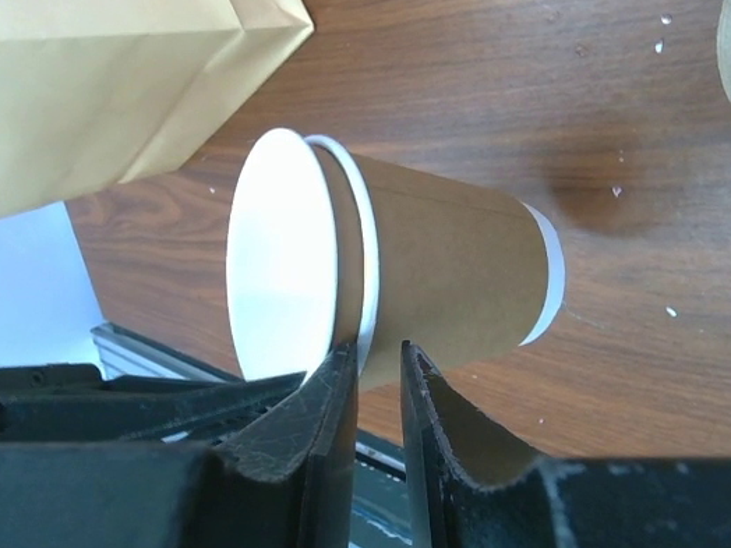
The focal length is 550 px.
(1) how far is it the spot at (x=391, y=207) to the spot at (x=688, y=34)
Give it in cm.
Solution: Approx. 15.8 cm
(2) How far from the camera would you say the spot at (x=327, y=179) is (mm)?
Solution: Approx. 144 mm
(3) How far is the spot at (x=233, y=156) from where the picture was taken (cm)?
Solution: Approx. 42.9 cm
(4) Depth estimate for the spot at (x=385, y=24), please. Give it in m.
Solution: Approx. 0.302 m
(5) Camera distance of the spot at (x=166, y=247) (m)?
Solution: Approx. 0.550 m
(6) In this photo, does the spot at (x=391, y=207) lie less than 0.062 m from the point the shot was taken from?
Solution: Nope
